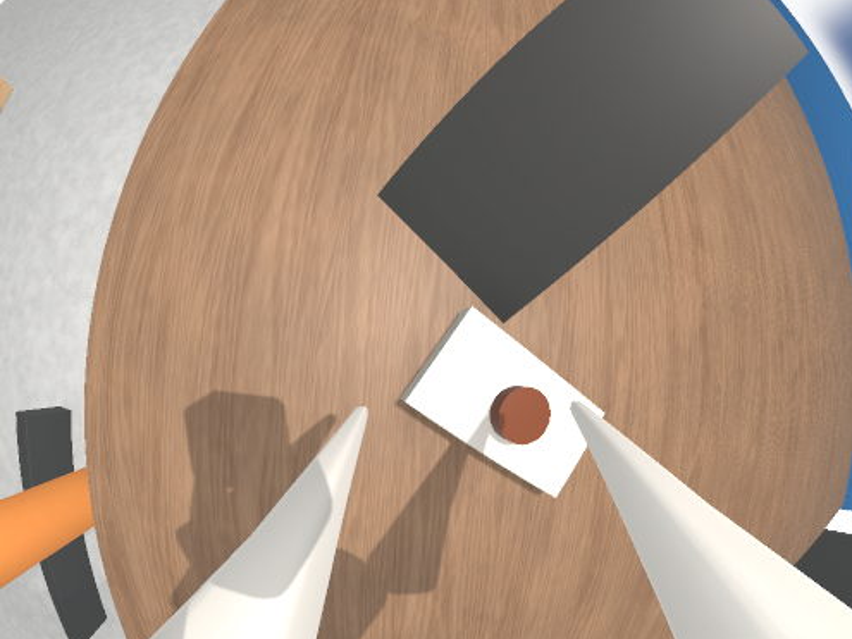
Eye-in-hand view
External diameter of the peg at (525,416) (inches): 1.0
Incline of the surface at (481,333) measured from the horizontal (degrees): 0
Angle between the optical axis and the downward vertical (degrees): 14
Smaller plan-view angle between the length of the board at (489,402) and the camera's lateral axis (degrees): 36
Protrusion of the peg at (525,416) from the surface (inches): 0.4
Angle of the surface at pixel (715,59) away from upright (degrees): 45
